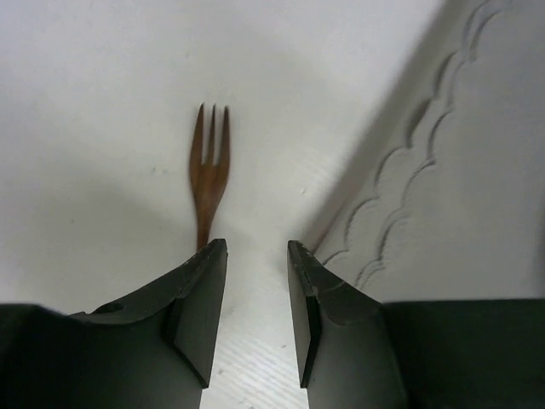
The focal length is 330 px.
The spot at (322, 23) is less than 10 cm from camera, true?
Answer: no
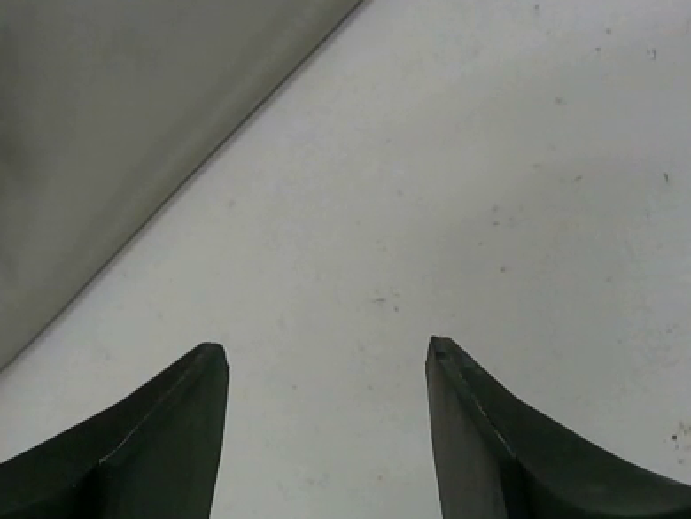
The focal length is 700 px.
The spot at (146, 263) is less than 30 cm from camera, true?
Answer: no
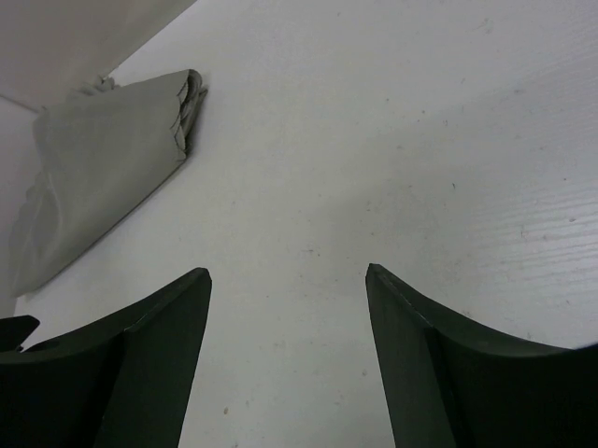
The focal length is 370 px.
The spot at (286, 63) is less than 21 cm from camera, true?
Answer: no
